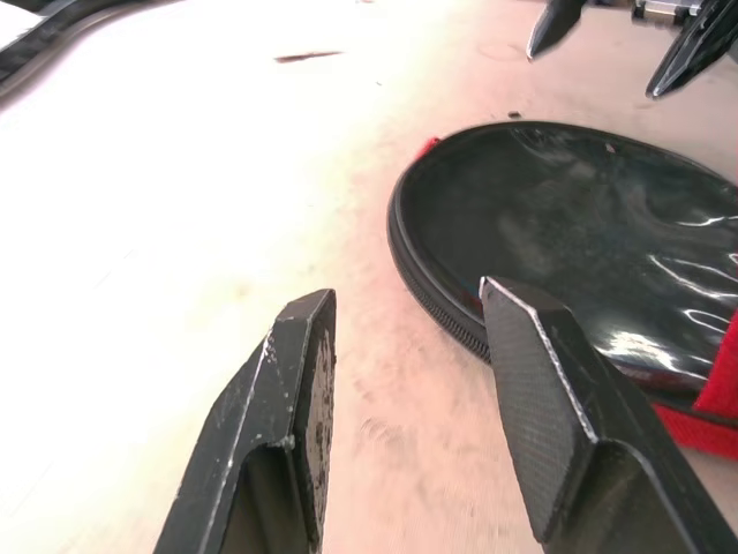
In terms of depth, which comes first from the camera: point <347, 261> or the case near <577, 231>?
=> point <347, 261>
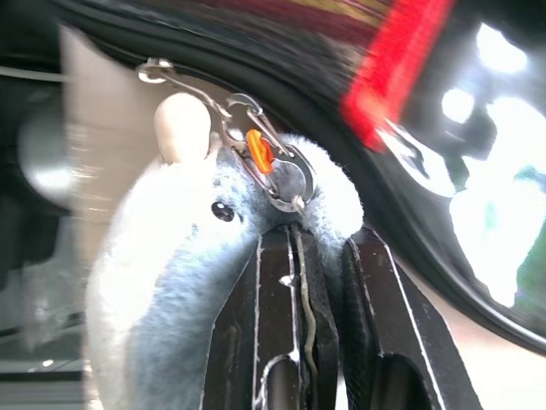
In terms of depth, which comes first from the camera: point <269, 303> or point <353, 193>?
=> point <269, 303>
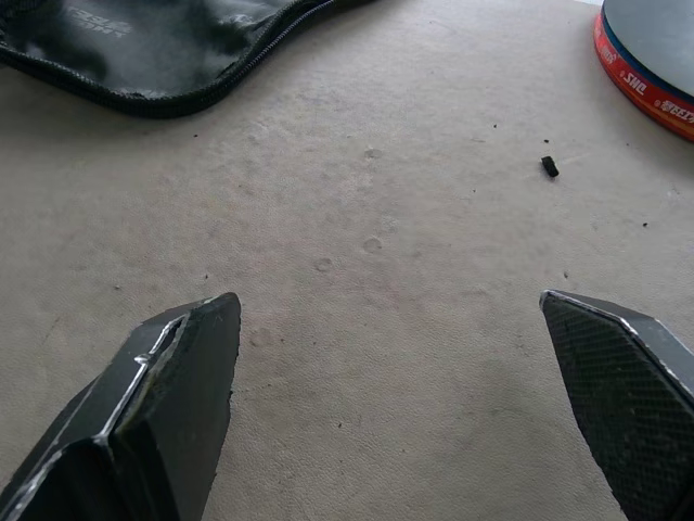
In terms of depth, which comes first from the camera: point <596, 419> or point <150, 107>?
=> point <596, 419>
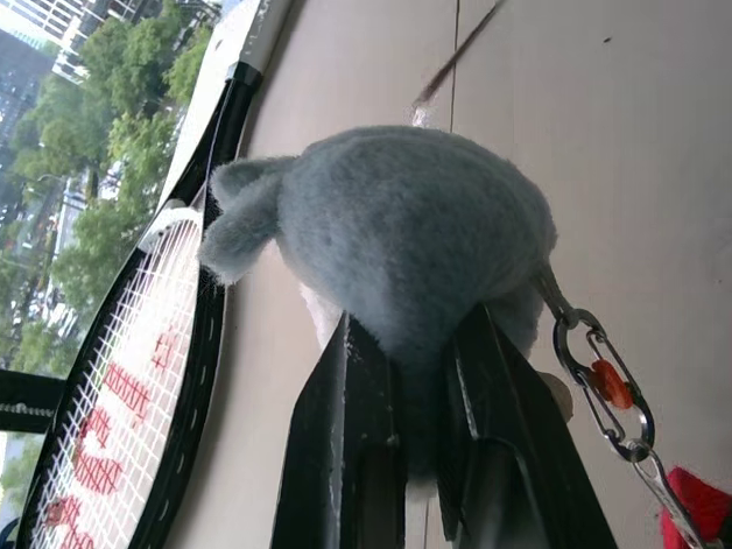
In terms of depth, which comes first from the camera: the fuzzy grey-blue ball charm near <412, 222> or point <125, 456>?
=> fuzzy grey-blue ball charm near <412, 222>
